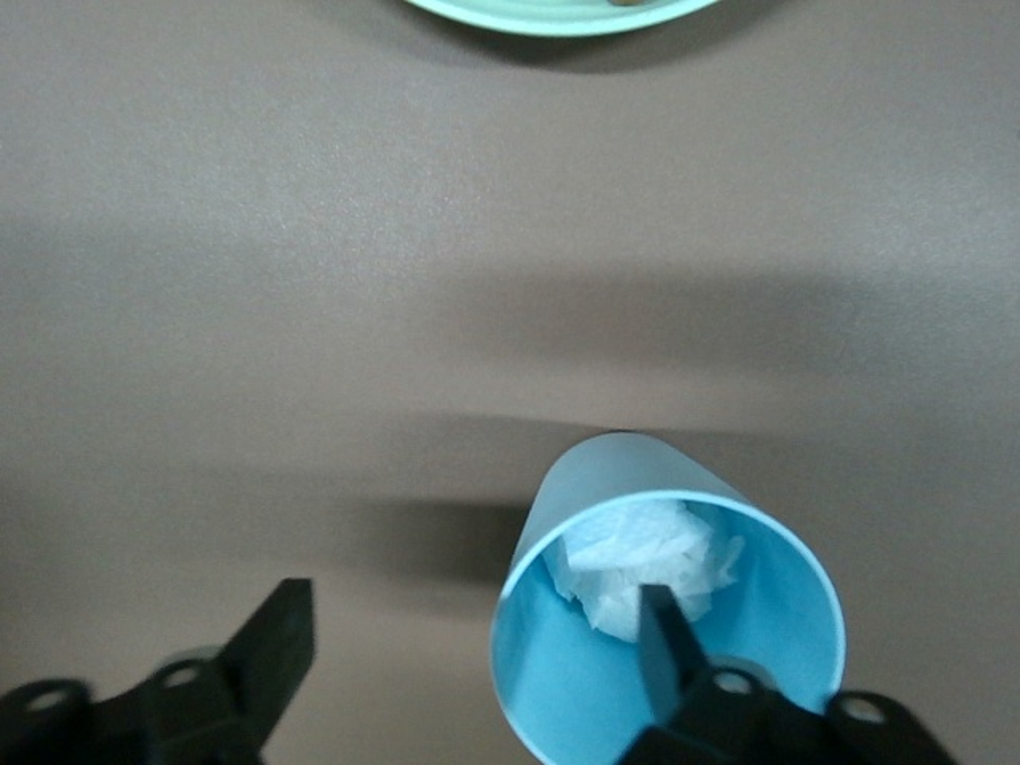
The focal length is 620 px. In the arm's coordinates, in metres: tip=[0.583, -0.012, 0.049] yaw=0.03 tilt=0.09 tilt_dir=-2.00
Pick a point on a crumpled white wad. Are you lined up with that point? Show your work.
Crumpled white wad: at (638, 561)
Where the gripper would land: (492, 538)
Error right in the picture ≈ 0.044 m
Error up in the picture ≈ 0.011 m, ignoring height (the point only appears below the landing spot because of the viewpoint)
Picture right, in the arm's axes = (cos(yaw), sin(yaw)) = (cos(0.03), sin(0.03)) = (1.000, 0.030)
Picture up, in the arm's axes = (-sin(yaw), cos(yaw)) = (-0.030, 1.000)
Move = error right × picture right + error up × picture up = 0.044 × (1.000, 0.030) + 0.011 × (-0.030, 1.000) = (0.044, 0.012) m
Target = tip + move = (0.583, -0.012) + (0.044, 0.012) = (0.627, 0.000) m
Length of the move = √(0.044² + 0.012²) = 0.046 m
Lined up (within 0.02 m)? 0.046 ≥ 0.02, so no
